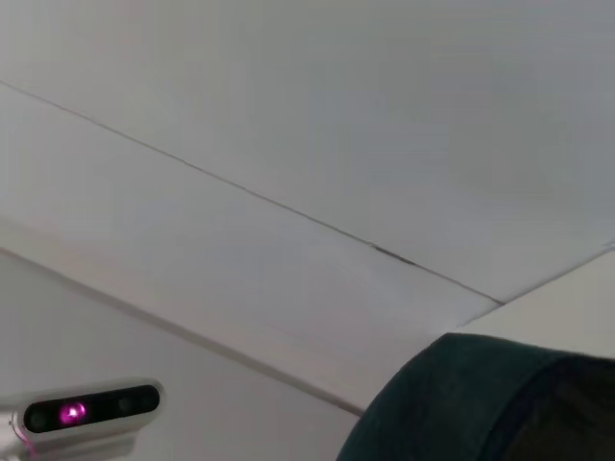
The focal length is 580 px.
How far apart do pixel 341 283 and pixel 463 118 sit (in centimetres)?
32.6

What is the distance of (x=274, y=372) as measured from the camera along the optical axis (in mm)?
1204

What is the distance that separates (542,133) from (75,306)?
104.7 centimetres

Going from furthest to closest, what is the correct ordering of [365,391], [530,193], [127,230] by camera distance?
[365,391] → [127,230] → [530,193]

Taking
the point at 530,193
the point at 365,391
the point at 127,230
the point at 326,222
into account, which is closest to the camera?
the point at 530,193

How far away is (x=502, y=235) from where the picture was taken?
506 millimetres

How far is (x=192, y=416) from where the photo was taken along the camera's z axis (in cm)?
116.3

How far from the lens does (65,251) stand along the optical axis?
3.219ft

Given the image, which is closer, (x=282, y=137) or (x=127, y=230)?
(x=282, y=137)

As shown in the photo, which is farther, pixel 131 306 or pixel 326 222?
pixel 131 306

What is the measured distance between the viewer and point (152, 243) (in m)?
0.794

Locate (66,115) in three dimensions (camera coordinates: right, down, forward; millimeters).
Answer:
(-245, -117, 583)

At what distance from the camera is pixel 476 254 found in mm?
545

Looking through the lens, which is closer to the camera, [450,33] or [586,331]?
[450,33]

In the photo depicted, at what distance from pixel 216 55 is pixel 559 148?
253mm

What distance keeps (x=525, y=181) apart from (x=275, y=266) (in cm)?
35.3

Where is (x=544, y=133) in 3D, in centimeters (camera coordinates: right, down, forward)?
(15.4, -6.7, 39.3)

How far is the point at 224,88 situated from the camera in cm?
46.3

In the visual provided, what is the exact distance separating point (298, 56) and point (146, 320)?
919 mm

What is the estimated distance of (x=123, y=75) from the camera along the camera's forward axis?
49.3cm

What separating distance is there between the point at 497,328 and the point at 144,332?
2.608ft

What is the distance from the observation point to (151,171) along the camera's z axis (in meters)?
0.620

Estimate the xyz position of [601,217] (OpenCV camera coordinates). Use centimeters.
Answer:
(21.8, -1.2, 44.5)
